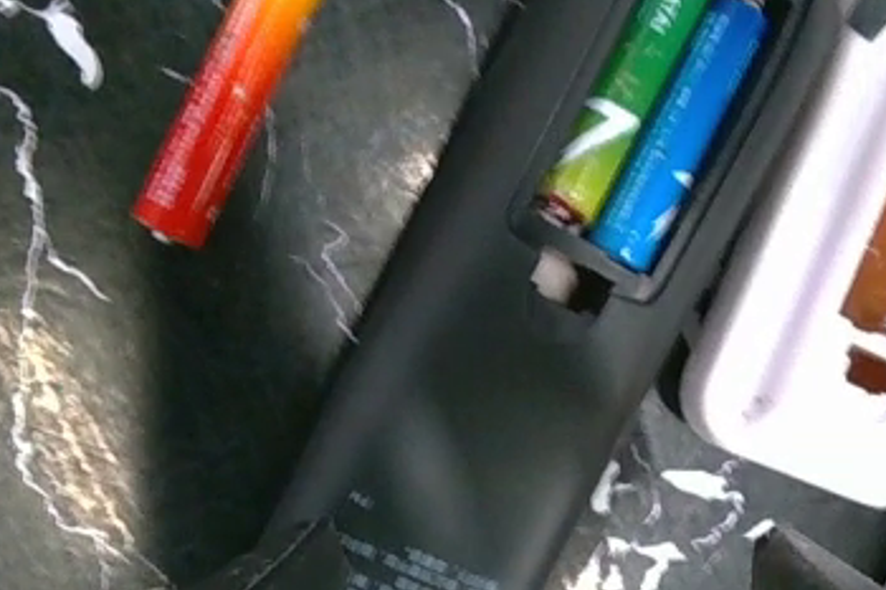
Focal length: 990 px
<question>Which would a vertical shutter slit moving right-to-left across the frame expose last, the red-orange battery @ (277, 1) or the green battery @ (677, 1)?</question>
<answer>the red-orange battery</answer>
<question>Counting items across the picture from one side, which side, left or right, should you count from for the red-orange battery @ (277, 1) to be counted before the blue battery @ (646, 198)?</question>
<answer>left</answer>
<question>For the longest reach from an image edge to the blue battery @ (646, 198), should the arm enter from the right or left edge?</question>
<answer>left</answer>
